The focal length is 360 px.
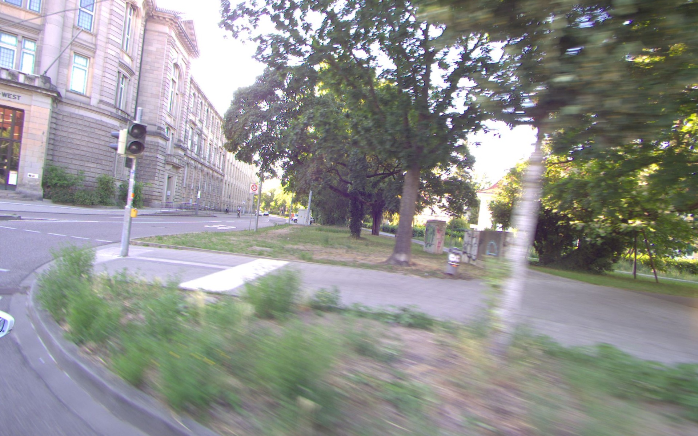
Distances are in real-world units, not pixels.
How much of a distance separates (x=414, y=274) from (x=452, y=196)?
7685 millimetres

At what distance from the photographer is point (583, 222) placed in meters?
20.8

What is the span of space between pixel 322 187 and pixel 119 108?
75.6 feet

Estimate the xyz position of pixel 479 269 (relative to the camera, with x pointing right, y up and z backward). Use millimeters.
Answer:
(4790, -1472, -13295)

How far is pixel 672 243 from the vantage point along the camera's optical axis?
1964cm

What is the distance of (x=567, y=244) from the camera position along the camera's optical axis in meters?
20.3

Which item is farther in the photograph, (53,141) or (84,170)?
(84,170)

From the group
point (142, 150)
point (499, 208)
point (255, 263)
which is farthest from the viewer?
point (499, 208)

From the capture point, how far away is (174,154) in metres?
39.0

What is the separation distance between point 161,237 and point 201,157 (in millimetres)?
42572

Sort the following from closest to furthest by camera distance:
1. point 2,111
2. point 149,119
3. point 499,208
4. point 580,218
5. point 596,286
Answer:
point 596,286 < point 580,218 < point 499,208 < point 2,111 < point 149,119

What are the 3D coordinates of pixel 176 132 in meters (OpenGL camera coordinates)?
(-18.93, 9.98, -39.11)

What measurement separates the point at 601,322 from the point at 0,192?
100ft

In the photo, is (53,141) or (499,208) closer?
(499,208)

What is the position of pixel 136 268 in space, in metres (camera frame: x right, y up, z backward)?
(-4.51, -0.82, -7.55)

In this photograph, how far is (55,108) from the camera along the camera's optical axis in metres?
24.2

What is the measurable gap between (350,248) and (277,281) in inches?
318

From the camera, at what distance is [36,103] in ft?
74.9

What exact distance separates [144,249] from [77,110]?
2193 cm

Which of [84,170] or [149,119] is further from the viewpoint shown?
[149,119]

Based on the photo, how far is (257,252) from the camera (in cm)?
1155

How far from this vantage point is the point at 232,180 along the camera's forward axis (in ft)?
255

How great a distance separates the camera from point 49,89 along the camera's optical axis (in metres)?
23.3
